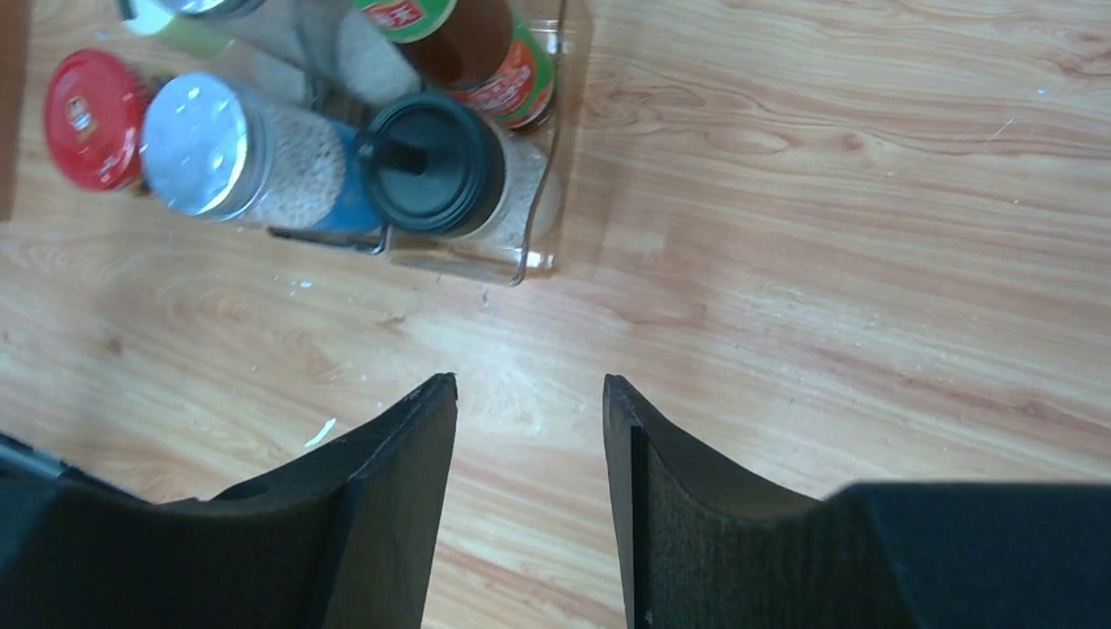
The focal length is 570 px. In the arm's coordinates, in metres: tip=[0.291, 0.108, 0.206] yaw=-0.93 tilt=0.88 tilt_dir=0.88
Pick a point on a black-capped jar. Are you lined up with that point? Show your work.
Black-capped jar: at (433, 164)
Where the gripper would land if it went straight down: (633, 339)
Gap right in the picture ≈ -0.067 m
Gap up in the picture ≈ 0.080 m
Picture right, in the arm's axes = (cos(yaw), sin(yaw)) = (cos(-0.93), sin(-0.93)) = (0.598, -0.802)
Picture up, in the arm's axes = (-sin(yaw), cos(yaw)) = (0.802, 0.598)
Move = gap right · picture right + gap up · picture up = -0.067 · (0.598, -0.802) + 0.080 · (0.802, 0.598) = (0.024, 0.102) m
New position = tip + move = (0.291, 0.108) + (0.024, 0.102) = (0.315, 0.210) m
Distance to move = √(0.024² + 0.102²) = 0.105 m
Lined up (within 0.02 m)? 0.105 ≥ 0.02, so no
